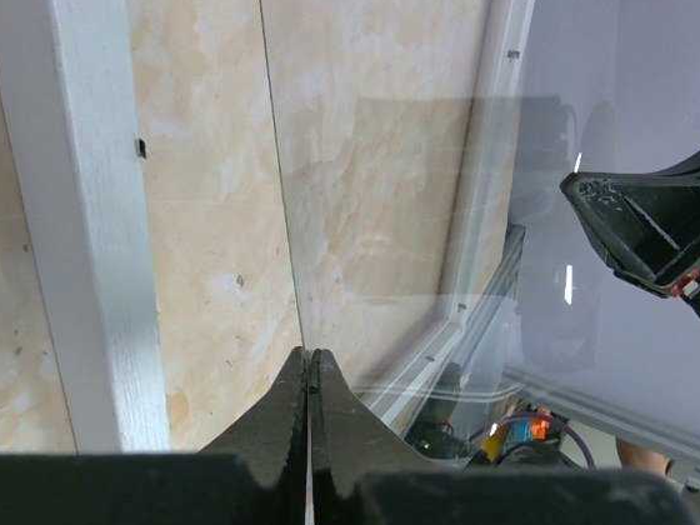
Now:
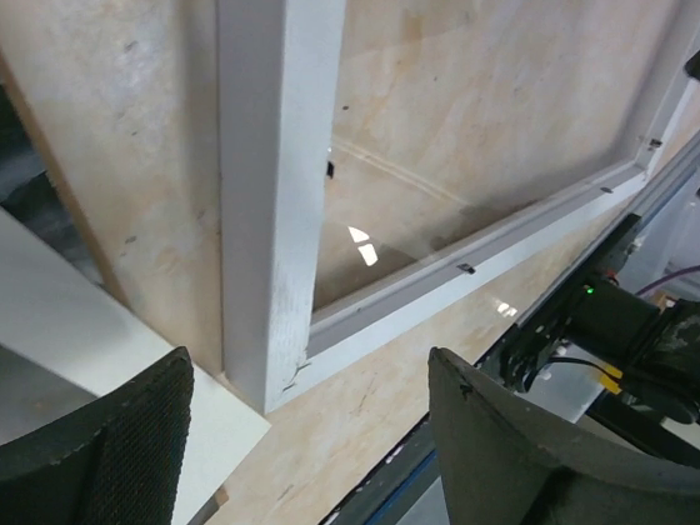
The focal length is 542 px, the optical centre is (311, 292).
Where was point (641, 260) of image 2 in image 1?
[475, 383]
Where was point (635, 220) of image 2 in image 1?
[456, 367]
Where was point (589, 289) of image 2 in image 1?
[426, 444]
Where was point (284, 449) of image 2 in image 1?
out of view
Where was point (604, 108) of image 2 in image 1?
[391, 325]
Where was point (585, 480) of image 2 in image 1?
on the gripper
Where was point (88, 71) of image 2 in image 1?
out of view
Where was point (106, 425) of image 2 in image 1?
on the gripper
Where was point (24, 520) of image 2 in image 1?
on the gripper
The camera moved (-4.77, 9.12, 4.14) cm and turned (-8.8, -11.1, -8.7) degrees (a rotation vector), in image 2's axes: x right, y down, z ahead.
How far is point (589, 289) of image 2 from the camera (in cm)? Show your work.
Same point in image 1: (426, 444)
Lens distortion: small
Corrected for the turn = (426, 444) rotated by (8.8, 11.1, 8.7) degrees = (516, 387)
Shift in y = 387 - 289 = 98 px
Pixels from centre = 387 - 292 = 95 px
Depth = (focal length · move down - pixels from centre · move ahead) / shift = (542 · 9.12 - 95 · 4.14) / 98 = (4943.04 - 393.3) / 98 = 4549.74 / 98 = 46.4 cm
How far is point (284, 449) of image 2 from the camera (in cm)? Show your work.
Same point in image 1: out of view, so can't triangulate
Depth by eye ≈ 27.0 cm
